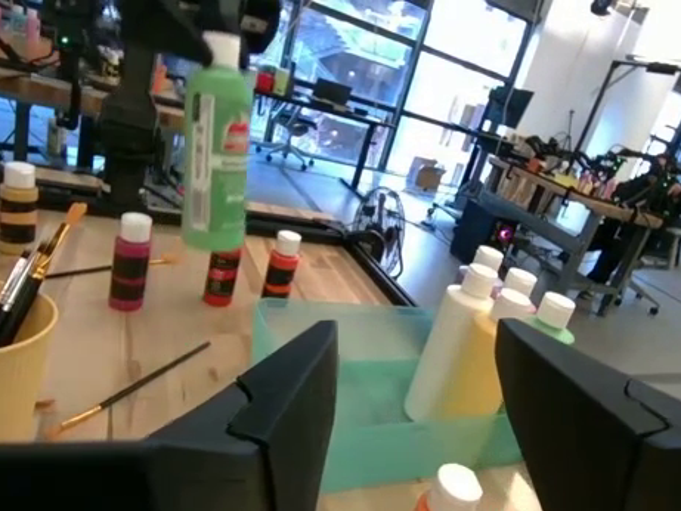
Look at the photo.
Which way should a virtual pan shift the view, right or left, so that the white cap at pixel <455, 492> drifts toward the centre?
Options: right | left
right
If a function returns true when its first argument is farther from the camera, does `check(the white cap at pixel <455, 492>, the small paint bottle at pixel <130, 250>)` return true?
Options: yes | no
no
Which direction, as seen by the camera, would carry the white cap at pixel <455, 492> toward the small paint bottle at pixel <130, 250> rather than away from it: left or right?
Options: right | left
left
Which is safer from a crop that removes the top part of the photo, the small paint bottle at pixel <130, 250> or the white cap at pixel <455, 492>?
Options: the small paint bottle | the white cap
the white cap
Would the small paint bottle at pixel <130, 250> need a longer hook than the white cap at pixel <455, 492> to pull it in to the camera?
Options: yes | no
yes
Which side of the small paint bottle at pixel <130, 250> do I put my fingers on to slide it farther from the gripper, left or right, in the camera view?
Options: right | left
right
